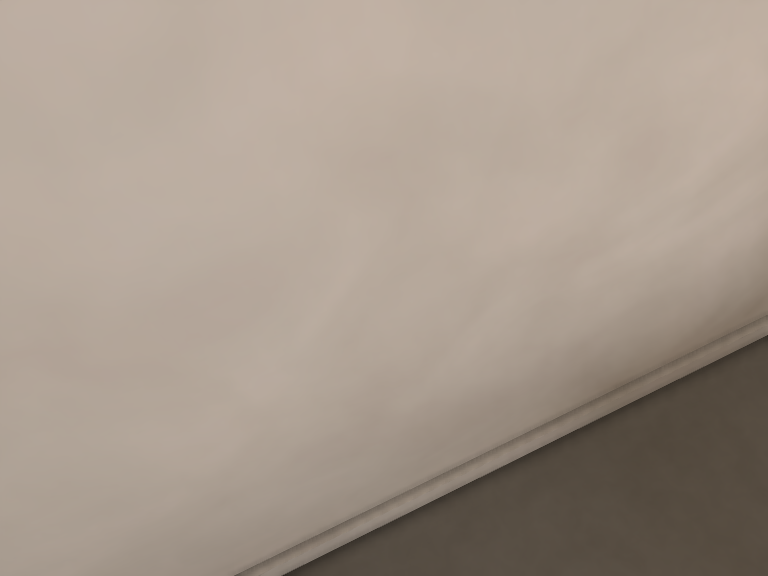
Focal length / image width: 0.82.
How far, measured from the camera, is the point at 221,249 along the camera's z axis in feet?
2.264

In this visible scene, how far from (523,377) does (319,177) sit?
0.819 m

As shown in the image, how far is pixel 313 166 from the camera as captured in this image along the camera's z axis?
656mm

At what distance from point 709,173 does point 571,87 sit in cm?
42.2

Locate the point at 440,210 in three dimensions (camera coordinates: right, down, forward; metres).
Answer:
(0.072, -0.098, 0.798)

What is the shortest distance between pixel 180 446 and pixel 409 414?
0.450 metres

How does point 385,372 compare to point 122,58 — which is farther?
point 385,372

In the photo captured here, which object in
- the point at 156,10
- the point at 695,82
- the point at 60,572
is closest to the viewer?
the point at 156,10

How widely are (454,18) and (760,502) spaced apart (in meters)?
1.510

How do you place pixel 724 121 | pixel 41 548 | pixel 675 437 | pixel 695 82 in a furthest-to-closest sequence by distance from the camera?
pixel 675 437
pixel 41 548
pixel 724 121
pixel 695 82

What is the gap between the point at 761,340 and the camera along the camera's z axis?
5.886 ft

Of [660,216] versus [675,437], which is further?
[675,437]

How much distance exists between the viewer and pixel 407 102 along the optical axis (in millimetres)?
644

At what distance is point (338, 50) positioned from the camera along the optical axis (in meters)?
0.566

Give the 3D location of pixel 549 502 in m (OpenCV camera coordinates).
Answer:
(0.423, 0.548, 1.611)

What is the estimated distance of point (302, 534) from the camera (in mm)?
1498

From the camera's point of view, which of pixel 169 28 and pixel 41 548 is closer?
pixel 169 28

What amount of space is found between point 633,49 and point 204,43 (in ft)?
1.603

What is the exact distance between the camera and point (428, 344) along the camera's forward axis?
105.1 centimetres

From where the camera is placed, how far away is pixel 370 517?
1554mm

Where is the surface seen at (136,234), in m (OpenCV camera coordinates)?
(-0.246, -0.053, 0.626)

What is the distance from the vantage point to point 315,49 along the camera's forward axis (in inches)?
21.89

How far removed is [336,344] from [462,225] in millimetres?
258
